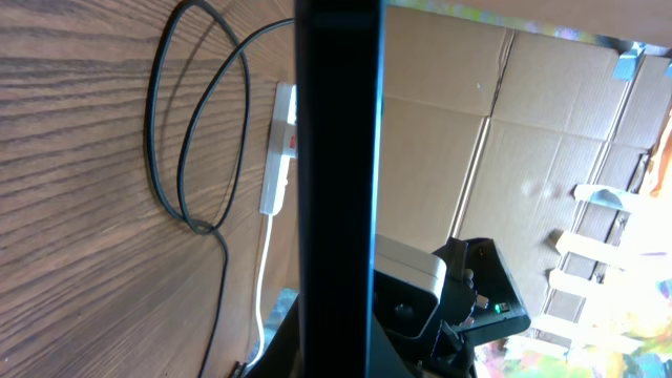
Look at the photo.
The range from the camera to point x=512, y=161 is 88.8 cm.
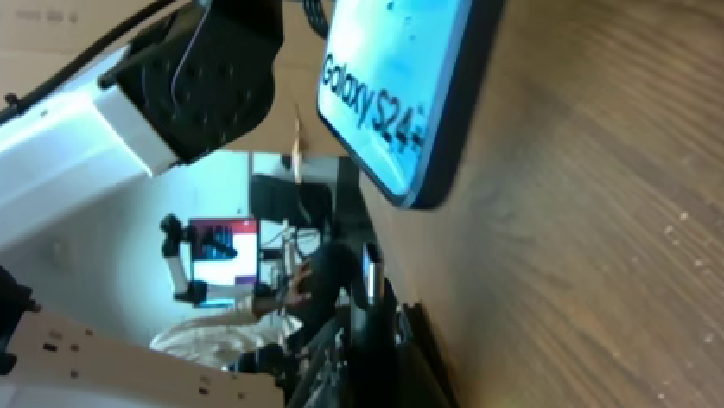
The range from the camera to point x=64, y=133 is 26.4 cm.
